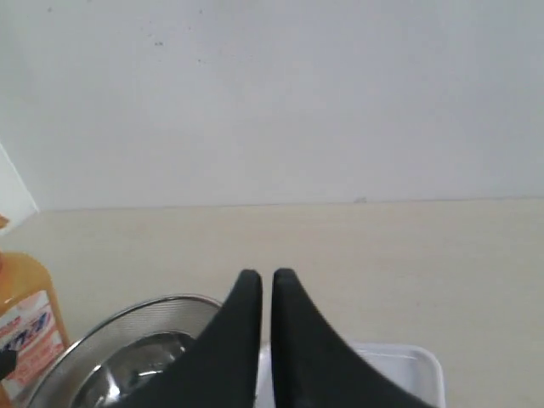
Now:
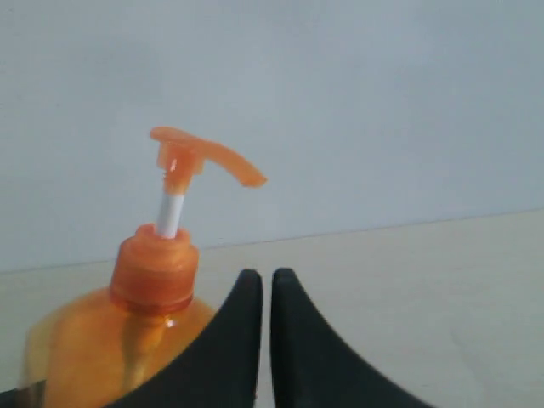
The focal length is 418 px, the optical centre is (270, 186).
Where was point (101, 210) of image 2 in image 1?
[275, 159]
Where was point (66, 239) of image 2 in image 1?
[245, 183]
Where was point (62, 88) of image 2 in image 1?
[248, 45]
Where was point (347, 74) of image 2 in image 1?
out of view
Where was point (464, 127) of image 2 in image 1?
out of view
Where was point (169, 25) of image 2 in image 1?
out of view
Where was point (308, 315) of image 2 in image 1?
on the gripper
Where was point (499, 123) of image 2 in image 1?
out of view
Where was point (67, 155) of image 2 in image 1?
[249, 108]
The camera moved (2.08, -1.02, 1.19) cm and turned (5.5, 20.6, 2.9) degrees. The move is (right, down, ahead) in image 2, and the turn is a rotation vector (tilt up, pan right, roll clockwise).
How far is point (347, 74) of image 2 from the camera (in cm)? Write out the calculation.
Match in image 1: out of view, so can't triangulate
Depth by eye: about 56.9 cm
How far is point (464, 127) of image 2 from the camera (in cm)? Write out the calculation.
Match in image 1: out of view, so can't triangulate
Depth by eye: about 60.0 cm
